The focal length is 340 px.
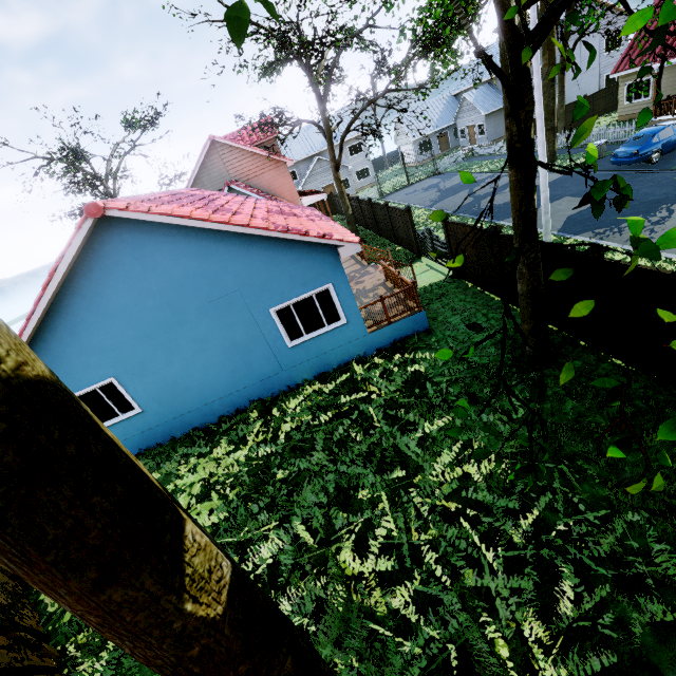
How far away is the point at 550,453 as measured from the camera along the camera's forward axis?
6383mm

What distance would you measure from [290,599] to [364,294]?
1031 centimetres

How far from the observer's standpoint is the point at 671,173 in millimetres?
15438

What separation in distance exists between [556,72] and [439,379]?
23.7 feet

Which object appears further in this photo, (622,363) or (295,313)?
(295,313)

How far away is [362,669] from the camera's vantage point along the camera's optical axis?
4672 mm

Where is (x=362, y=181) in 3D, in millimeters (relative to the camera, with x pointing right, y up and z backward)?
(3268, 20651, -44500)

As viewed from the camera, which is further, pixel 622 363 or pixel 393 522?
pixel 622 363

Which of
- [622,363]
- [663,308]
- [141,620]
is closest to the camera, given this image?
[141,620]

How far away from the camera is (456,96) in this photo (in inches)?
1753

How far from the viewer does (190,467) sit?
9867mm

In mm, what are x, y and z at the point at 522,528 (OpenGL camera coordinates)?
(3065, -3171, -5621)

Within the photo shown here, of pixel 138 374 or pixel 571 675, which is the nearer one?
pixel 571 675

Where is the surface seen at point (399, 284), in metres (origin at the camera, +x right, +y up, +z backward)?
(2.25, 1.94, -12.31)

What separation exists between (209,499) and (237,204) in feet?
32.1

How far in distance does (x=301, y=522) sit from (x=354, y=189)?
41.4 m

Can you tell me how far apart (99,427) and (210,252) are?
871 centimetres

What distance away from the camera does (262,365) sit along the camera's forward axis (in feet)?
35.3

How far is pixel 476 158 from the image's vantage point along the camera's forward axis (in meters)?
35.1

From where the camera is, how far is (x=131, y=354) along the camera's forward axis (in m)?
9.80

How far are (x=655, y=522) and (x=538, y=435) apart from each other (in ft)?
6.86

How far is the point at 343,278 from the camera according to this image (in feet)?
33.0

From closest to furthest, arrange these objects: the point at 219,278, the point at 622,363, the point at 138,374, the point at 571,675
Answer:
1. the point at 571,675
2. the point at 622,363
3. the point at 219,278
4. the point at 138,374
